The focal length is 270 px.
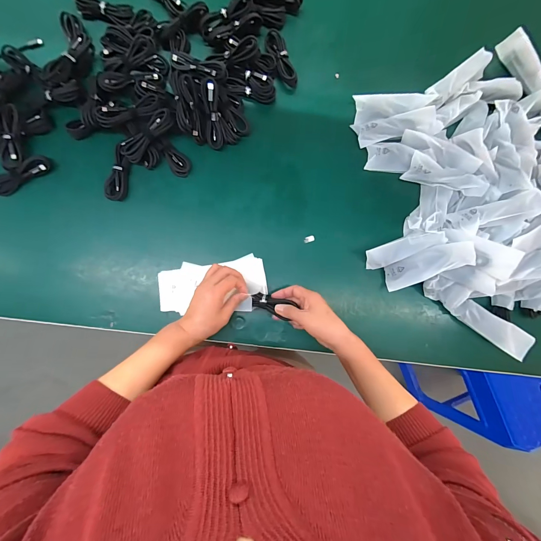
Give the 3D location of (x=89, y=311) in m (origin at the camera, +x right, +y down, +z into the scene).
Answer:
(-0.331, 0.076, 0.504)

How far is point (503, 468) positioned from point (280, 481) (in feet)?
8.070

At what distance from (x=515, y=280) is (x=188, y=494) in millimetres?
615

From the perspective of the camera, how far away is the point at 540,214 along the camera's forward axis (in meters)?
0.497

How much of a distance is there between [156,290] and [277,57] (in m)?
0.506

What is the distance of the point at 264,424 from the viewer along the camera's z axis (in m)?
0.203

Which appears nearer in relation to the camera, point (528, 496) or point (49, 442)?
point (49, 442)

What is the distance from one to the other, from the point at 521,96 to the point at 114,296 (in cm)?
91.2

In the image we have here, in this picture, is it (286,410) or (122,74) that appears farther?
(122,74)

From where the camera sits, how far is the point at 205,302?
16.19 inches

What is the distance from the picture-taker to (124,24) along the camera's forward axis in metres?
0.529

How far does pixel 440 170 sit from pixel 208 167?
443 mm

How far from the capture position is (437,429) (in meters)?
0.349

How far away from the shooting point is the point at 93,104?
19.23 inches

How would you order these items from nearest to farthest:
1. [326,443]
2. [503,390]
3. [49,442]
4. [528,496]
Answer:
[326,443]
[49,442]
[503,390]
[528,496]

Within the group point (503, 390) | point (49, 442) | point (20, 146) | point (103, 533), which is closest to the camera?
point (103, 533)

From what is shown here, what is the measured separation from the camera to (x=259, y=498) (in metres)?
0.163

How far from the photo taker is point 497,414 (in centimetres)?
77.1

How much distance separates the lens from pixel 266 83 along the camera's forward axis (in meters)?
0.517

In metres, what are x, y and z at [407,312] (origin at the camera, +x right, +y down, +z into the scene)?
(0.270, 0.083, 0.541)

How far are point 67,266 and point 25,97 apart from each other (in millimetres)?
313

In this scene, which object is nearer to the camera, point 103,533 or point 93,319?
point 103,533

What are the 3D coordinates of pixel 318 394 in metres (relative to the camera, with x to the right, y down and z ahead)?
(0.039, 0.101, 0.224)
